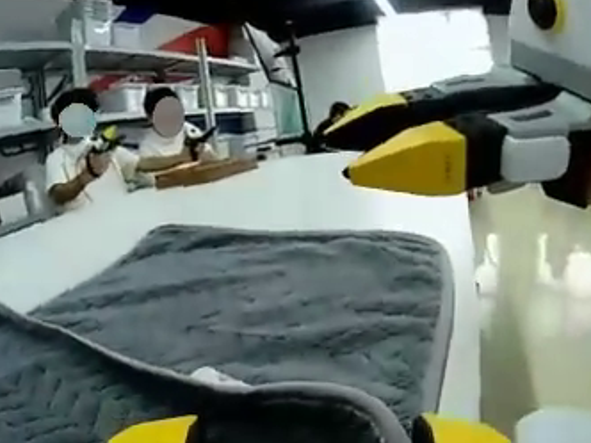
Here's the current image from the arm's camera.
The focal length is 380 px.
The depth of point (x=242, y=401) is 121 mm.
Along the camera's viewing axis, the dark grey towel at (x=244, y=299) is 257 mm out.
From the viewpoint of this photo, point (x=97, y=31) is 2296 mm away.
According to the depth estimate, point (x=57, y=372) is 169 mm from the camera.
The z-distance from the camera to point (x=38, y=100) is 2398 mm.
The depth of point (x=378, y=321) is 205 mm.
